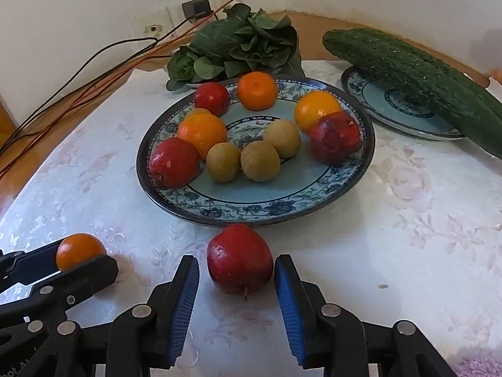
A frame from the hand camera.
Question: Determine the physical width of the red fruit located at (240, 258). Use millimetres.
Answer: 29 millimetres.

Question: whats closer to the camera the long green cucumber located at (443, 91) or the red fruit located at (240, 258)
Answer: The red fruit.

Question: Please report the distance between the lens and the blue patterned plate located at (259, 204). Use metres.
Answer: 0.151 metres.

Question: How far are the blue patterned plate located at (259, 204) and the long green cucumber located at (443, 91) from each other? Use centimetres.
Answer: 16.8 centimetres.

